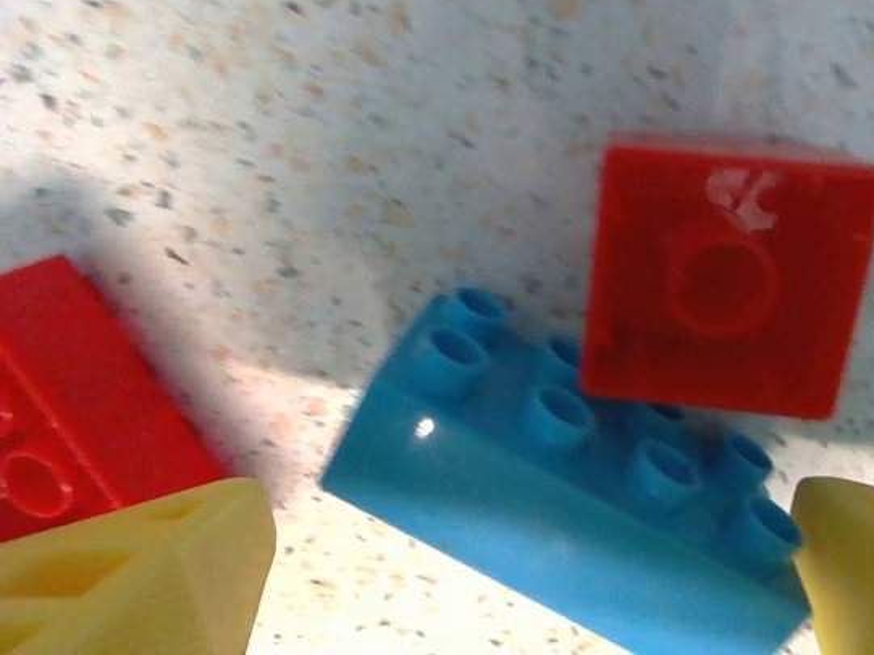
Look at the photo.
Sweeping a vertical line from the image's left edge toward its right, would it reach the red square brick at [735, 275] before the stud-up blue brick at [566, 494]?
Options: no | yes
no
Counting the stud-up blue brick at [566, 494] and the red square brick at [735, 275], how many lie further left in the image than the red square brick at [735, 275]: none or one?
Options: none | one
one
